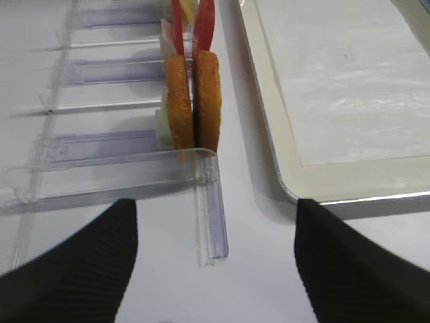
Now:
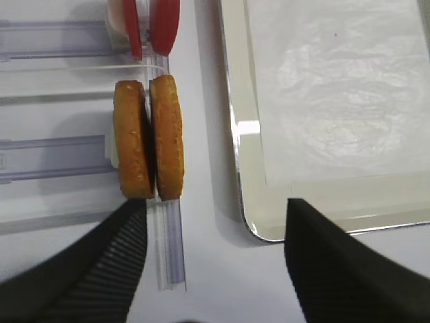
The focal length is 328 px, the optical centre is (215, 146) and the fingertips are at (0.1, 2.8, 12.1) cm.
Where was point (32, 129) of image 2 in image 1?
[95, 128]
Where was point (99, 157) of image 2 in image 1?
[148, 145]
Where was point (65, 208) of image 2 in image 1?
[115, 185]
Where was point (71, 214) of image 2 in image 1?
[120, 189]
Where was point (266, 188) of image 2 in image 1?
[302, 169]
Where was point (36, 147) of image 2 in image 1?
[96, 140]
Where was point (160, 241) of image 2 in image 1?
[201, 218]
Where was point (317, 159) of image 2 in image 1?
[347, 145]
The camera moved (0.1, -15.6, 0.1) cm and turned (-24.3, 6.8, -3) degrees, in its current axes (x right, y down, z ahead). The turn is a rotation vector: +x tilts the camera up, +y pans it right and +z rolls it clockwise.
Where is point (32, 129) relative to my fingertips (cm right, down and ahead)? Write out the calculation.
Match in image 1: (95, 128)
Lens distortion: small
With the camera's turn undone = (95, 128) rotated by (24.3, -6.8, 3) degrees = (34, -39)
Disparity in y = -39 - 129 = -168 px
Pixels from centre = -39 - 146 = -185 px
Depth = (focal length × move down - pixels from centre × move ahead) / disparity = (328 × (-15.6) - (-185) × 0.1) / (-168) = (-5116.8 - (-18.5)) / (-168) = -5098.3 / (-168) = 30.3 cm
Right of the camera ≈ -16.7 cm
Down from the camera ≈ -1.5 cm
Offset = (right, down, depth) - fingertips = (-16.7, -1.5, 30.3) - (0.1, 2.8, 12.1) = (-16.8, -4.3, 18.2) cm
Between the fingers? no
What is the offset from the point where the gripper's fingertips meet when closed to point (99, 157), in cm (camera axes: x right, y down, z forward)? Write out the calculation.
Match in image 1: (148, 145)
Lens distortion: small
With the camera's turn undone = (148, 145) rotated by (24.3, -6.8, 3) degrees = (101, -12)
Disparity in y = -12 - 157 = -169 px
Pixels from centre = -12 - 146 = -158 px
Depth = (focal length × move down - pixels from centre × move ahead) / disparity = (328 × (-15.6) - (-158) × 0.1) / (-169) = (-5116.8 - (-15.8)) / (-169) = -5101 / (-169) = 30.2 cm
Right of the camera = (x - centre x) × depth / focal length = (99 - 215) × 30.2 / 328 = -10.7 cm
Down from the camera = (y - centre y) × depth / focal length = (157 - 146) × 30.2 / 328 = 1.0 cm
Offset = (right, down, depth) - fingertips = (-10.7, 1.0, 30.2) - (0.1, 2.8, 12.1) = (-10.8, -1.8, 18.1) cm
Between the fingers? no
